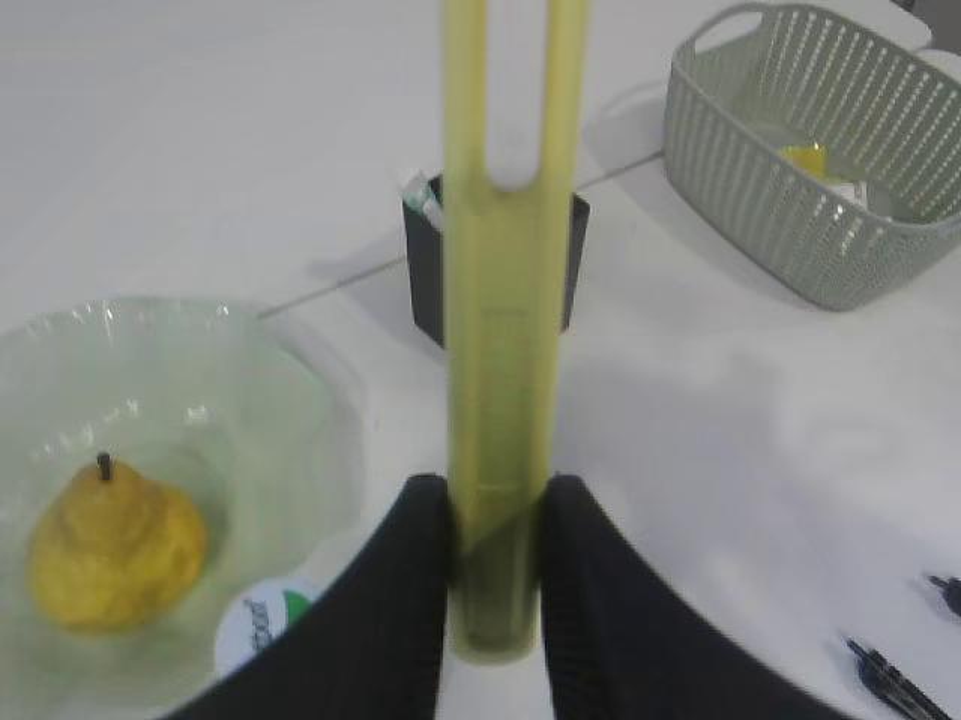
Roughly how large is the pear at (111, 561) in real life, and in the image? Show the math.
True span ≈ 7.3 cm
Opposite edges: (77, 631), (152, 481)
Apparent span = √((152 − 77)² + (631 − 481)²) = 168 px
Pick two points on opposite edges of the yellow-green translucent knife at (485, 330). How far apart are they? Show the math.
True span ≈ 1.5 cm
Opposite edges: (445, 330), (559, 330)
Apparent span = 559 − 445 = 114 px
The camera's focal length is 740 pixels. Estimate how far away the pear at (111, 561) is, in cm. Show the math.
Depth = focal length × true span / apparent span = 740 × 7.3 / 168 = 32.2 cm
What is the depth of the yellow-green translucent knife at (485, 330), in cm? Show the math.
Depth = focal length × true span / apparent span = 740 × 1.5 / 114 = 9.7 cm
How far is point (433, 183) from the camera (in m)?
0.406
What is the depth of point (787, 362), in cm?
46.3
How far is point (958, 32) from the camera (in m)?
1.808
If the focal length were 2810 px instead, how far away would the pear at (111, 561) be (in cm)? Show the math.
Depth = focal length × true span / apparent span = 2810 × 7.3 / 168 = 122.1 cm
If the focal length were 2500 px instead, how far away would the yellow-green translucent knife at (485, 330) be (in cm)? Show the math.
Depth = focal length × true span / apparent span = 2500 × 1.5 / 114 = 32.9 cm
